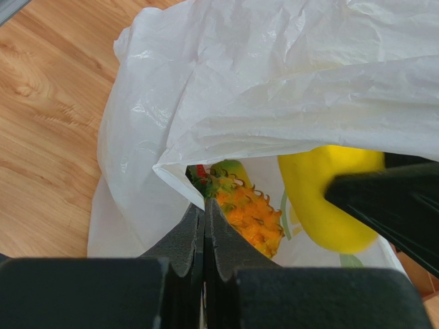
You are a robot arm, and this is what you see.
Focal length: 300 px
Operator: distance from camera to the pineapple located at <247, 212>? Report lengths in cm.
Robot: 28 centimeters
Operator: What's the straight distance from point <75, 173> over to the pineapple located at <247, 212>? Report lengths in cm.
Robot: 21 centimeters
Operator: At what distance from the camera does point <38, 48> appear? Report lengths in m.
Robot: 0.37 meters
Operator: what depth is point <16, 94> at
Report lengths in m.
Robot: 0.34 meters
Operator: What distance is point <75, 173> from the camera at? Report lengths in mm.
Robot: 343 millimeters
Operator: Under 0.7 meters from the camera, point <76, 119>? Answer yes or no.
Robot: Yes
